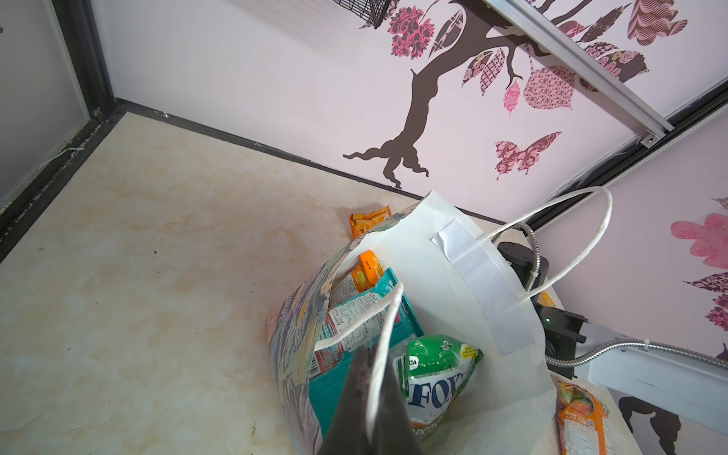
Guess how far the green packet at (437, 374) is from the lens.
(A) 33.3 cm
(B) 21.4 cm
(B)
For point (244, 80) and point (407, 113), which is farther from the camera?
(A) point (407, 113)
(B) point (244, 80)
(A)
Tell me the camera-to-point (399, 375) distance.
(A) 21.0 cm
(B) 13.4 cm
(A)
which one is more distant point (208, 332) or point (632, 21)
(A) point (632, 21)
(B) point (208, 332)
(A)
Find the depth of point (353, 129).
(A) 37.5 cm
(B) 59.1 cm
(B)
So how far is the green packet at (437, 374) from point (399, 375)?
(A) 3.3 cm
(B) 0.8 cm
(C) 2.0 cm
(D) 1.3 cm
(A)
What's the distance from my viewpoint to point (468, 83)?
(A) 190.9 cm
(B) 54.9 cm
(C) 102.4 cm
(B)
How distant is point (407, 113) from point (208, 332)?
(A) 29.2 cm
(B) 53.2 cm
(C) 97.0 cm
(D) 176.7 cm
(B)
